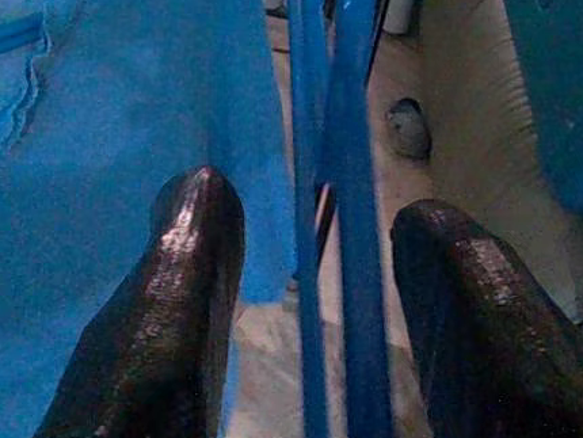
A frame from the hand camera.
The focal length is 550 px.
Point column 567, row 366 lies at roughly 6.2 centimeters from the camera.
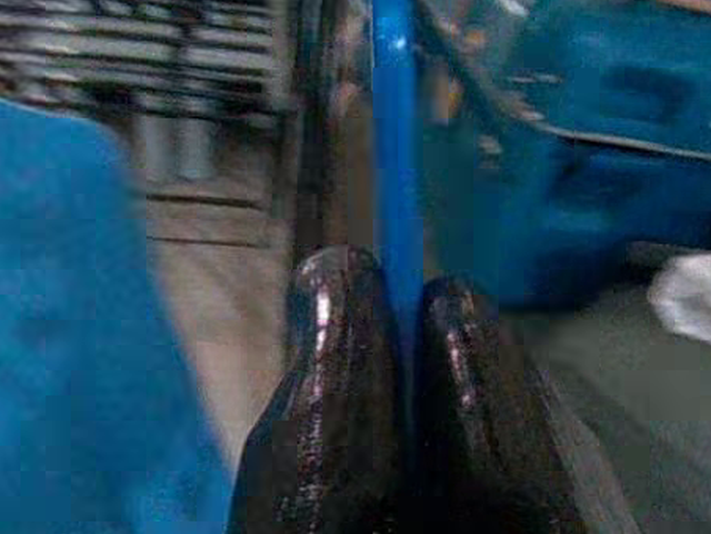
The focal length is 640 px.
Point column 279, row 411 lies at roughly 6.6 centimeters from the camera.
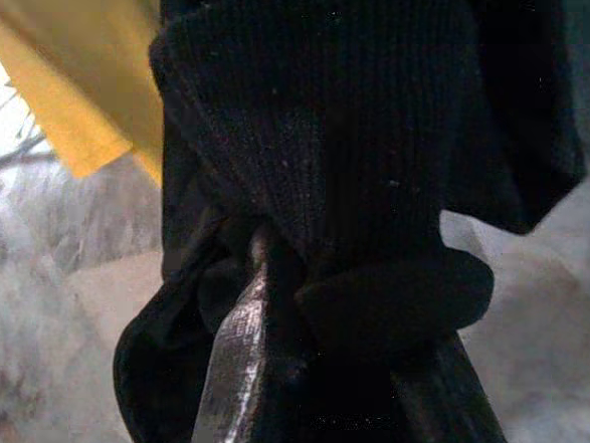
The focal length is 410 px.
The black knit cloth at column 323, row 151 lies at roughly 5.8 centimeters from the camera.
